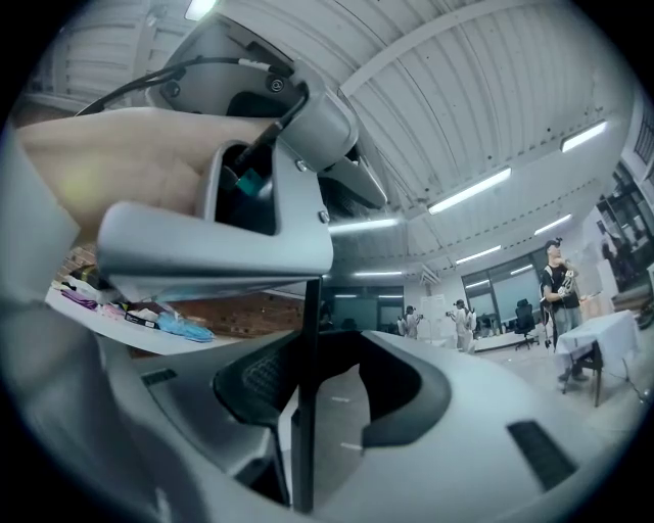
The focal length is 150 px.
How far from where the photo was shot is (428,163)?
5.161ft

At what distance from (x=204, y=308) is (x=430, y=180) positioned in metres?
2.825

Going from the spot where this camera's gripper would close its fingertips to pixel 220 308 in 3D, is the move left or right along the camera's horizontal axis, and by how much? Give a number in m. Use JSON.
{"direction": "left", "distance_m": 0.793}

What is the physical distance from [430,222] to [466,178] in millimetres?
1082

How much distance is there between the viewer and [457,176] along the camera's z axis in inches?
64.30

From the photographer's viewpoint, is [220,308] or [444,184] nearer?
[220,308]

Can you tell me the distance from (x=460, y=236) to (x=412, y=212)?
1.842 m

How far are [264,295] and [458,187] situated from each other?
9.466 ft

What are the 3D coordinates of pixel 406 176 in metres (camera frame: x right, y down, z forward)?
(0.998, -1.076, 1.785)

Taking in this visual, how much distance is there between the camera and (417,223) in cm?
266.5

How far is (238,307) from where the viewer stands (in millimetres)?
1043

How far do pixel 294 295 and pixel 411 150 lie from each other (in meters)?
2.040

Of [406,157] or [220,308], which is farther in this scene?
[406,157]

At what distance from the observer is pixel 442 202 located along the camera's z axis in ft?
5.302

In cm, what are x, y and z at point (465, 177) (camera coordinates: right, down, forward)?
(190.0, -113.3, 161.2)

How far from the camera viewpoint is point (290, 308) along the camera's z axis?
133.7 centimetres

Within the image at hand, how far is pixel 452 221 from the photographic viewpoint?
2.512 m

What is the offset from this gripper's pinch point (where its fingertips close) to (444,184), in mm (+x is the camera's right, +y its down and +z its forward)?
(1631, -1101, 1690)

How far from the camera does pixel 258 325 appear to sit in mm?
1096

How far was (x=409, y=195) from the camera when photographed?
2073 mm

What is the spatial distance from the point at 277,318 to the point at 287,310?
0.121m

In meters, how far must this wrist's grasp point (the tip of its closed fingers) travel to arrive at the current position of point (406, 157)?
2.118

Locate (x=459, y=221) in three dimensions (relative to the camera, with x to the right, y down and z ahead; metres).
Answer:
(2.546, -0.719, 2.493)
